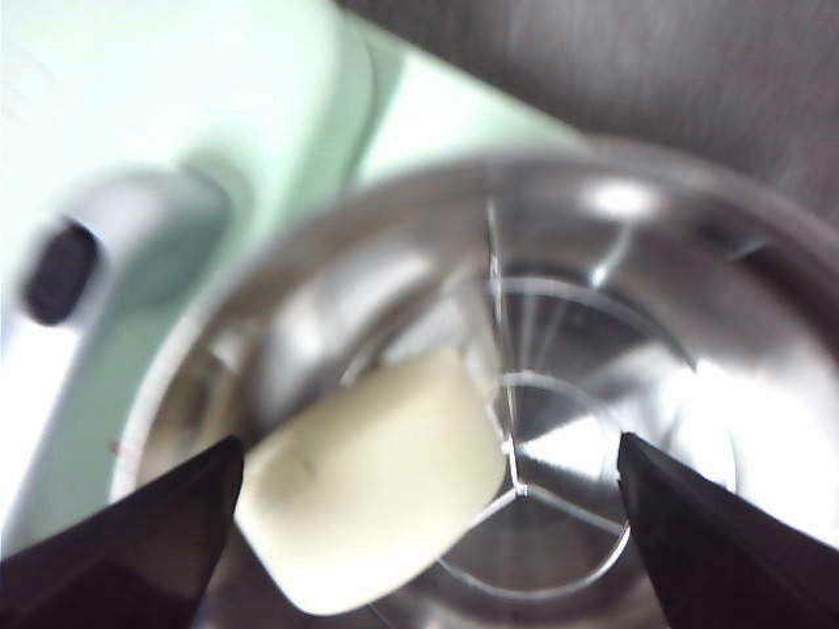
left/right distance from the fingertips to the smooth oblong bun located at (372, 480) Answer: Left 1.2 cm
